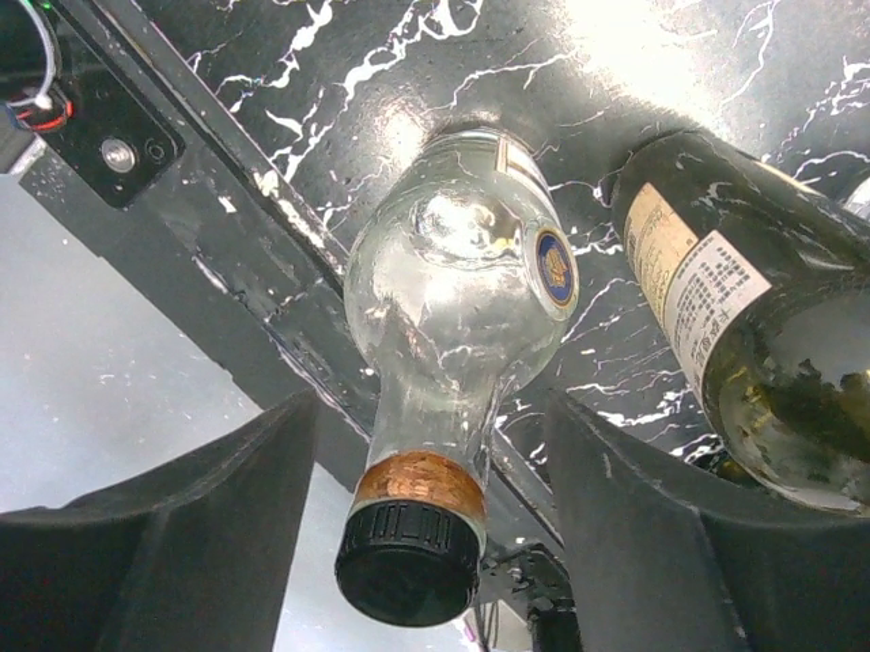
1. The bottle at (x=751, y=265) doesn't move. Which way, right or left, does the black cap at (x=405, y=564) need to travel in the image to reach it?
right
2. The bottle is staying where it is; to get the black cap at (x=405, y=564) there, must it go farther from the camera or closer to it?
farther
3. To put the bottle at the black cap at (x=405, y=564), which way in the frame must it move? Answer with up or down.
down
